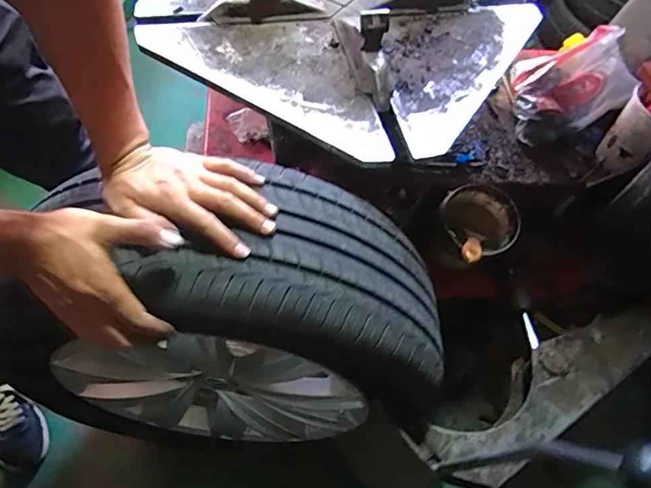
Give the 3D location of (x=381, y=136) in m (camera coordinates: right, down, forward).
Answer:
(0.069, -0.136, 0.604)

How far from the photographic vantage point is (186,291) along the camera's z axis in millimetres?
433

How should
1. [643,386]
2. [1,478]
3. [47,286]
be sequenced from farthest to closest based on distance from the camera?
1. [643,386]
2. [1,478]
3. [47,286]

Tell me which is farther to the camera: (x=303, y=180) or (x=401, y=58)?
(x=401, y=58)

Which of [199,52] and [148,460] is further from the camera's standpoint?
[148,460]

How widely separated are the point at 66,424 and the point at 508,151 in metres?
1.009

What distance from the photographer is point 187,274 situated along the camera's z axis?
0.437 metres

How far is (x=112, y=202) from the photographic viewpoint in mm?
441

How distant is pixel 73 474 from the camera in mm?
870

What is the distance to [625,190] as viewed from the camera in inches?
30.36

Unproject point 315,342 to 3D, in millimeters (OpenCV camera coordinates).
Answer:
(-12, 102, 480)

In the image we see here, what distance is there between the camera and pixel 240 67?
0.651m

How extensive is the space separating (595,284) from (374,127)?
0.511 metres

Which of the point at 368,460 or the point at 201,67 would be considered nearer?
the point at 201,67

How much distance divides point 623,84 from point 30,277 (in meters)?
0.907

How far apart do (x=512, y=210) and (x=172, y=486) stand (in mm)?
799

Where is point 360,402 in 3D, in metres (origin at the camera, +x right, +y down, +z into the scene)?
(0.046, 0.217, 0.635)

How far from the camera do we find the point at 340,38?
701 millimetres

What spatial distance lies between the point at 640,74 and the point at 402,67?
1.329ft

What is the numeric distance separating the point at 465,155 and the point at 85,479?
0.949 metres

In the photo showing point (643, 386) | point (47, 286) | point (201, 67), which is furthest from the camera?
point (643, 386)

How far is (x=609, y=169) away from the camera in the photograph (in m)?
0.852

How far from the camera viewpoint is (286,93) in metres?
0.632
